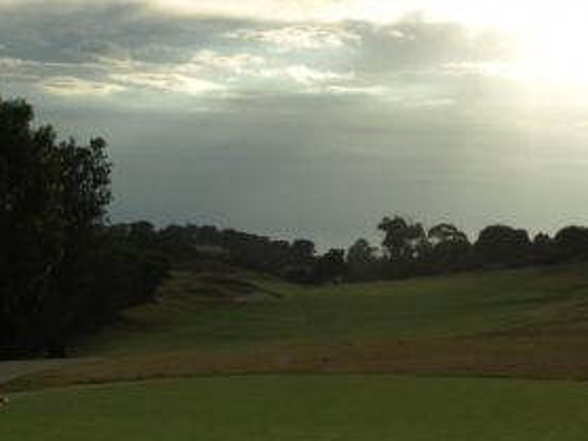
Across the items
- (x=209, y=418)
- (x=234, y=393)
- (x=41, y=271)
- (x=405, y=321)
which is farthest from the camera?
(x=405, y=321)

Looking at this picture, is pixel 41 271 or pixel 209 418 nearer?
pixel 209 418

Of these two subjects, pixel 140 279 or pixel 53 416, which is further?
pixel 140 279

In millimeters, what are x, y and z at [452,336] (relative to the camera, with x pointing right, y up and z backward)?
(5482, -4025, -40824)

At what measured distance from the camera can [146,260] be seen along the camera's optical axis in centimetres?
5944

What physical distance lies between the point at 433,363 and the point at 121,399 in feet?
29.9

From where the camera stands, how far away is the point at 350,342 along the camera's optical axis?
38.1 m

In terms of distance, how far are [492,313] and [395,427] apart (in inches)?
1691

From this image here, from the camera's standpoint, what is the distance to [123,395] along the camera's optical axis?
761 inches

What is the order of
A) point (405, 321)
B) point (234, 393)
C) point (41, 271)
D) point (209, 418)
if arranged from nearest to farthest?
point (209, 418) < point (234, 393) < point (41, 271) < point (405, 321)

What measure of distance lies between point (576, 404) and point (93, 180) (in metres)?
35.8

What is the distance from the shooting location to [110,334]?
53.2 m

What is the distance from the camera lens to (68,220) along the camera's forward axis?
4866cm

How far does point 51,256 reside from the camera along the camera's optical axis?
136 feet

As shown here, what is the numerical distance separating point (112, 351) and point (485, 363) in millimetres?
23732

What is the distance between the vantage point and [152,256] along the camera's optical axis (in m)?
61.5

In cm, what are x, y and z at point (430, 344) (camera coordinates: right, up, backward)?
(388, -353, -3338)

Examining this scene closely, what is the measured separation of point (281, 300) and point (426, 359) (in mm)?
41664

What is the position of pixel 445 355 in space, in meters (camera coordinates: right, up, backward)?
(3.66, -3.26, -28.41)

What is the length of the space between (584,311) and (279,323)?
46.7 ft

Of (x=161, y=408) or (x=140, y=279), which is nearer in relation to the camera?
(x=161, y=408)

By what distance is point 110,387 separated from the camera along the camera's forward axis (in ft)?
69.9

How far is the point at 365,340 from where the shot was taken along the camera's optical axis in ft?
133
